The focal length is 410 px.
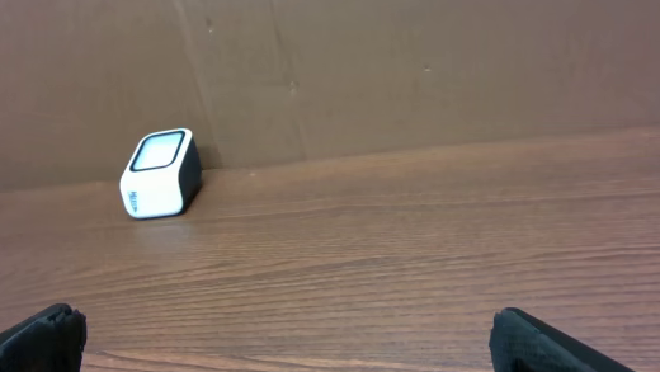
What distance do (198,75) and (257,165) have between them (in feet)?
0.554

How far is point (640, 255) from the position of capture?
1.180ft

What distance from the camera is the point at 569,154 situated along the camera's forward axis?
0.528m

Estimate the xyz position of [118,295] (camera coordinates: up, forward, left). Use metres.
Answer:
(-0.116, 0.421, 0.224)

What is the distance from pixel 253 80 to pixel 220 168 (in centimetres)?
16.9

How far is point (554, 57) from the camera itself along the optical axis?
1.776 feet

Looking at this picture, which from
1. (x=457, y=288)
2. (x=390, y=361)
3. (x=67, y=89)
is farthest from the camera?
(x=67, y=89)

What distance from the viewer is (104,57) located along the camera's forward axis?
24.83 inches

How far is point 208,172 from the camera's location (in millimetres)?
683

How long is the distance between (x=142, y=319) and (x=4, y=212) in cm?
50.5

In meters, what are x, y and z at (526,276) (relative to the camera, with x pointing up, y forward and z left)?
(-0.075, 0.358, -0.163)

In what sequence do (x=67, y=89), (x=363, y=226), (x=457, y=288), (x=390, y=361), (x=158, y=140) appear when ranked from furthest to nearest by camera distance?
(x=67, y=89), (x=158, y=140), (x=363, y=226), (x=457, y=288), (x=390, y=361)

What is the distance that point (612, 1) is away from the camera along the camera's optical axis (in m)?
0.503

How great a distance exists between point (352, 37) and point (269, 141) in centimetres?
20.6

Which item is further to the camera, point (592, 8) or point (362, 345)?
point (592, 8)

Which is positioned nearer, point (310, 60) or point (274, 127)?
point (310, 60)

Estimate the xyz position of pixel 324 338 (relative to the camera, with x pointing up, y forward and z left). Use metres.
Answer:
(-0.121, 0.331, 0.005)

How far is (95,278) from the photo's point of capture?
45.5 cm

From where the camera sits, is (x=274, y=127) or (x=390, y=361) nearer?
(x=390, y=361)

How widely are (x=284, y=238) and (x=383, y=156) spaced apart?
0.739ft

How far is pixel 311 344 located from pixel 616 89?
0.504m

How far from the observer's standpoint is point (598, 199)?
436mm

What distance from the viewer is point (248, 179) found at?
0.628m
